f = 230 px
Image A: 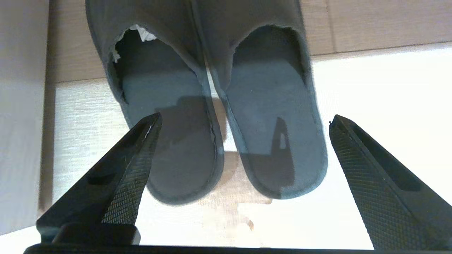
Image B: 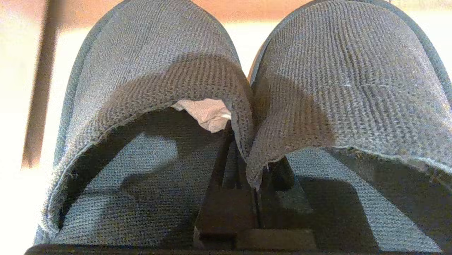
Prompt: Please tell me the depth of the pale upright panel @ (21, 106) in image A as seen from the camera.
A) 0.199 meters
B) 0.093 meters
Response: A) 0.199 meters

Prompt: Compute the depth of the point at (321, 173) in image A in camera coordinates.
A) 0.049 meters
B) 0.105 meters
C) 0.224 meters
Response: C) 0.224 meters

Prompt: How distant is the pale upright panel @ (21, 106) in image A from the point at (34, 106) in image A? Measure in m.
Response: 0.016 meters

